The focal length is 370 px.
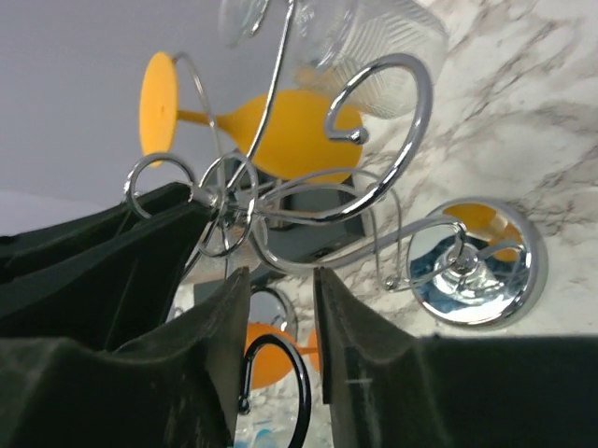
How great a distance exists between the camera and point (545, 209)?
14.26 inches

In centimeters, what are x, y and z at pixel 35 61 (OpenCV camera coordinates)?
(-42.3, -26.2, 57.3)

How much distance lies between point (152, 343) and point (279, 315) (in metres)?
0.556

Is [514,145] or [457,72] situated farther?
[457,72]

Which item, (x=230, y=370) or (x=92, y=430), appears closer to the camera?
(x=92, y=430)

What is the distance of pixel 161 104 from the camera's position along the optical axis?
0.868 feet

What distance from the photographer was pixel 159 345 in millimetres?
74

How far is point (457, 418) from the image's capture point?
3.0 centimetres

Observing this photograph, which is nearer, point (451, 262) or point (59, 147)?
point (451, 262)

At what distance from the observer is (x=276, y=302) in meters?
0.626

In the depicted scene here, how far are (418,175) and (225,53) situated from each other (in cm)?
38.0

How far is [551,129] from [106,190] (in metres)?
0.941

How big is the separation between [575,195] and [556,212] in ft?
0.071

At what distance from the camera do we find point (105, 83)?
630mm

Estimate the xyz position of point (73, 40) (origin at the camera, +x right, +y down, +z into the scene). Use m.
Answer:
(-0.348, -0.284, 0.551)

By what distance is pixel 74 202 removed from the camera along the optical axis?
0.956 metres

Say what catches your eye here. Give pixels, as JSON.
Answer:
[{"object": "rack", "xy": [374, 187]}]

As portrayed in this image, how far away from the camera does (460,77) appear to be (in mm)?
456
